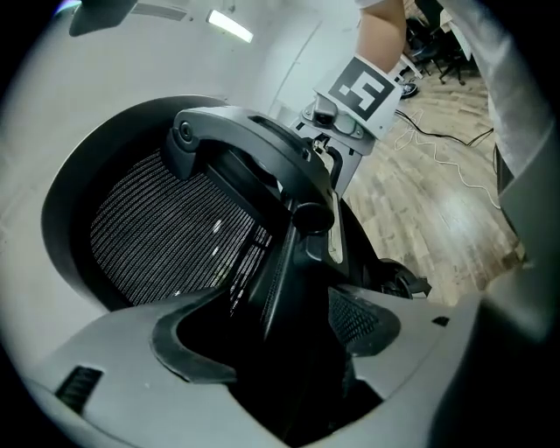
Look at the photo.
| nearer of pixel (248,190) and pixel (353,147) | Pixel (248,190). |
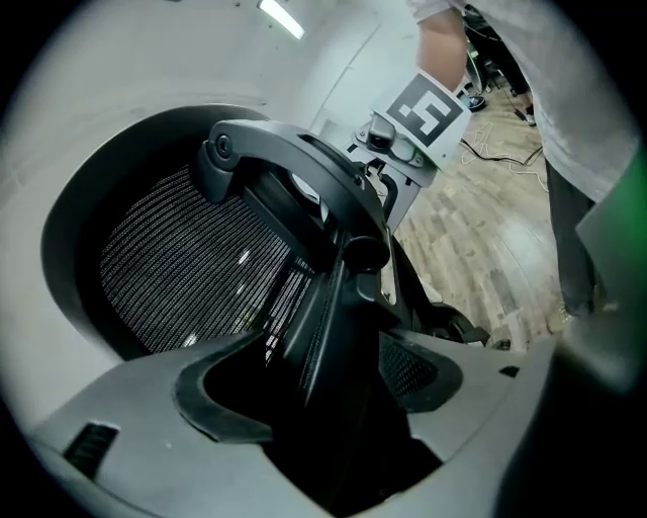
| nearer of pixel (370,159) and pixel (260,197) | Pixel (260,197). |
